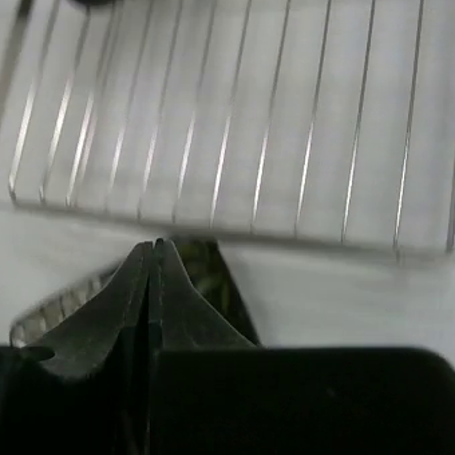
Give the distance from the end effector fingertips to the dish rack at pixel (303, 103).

Roughly 0.255 m

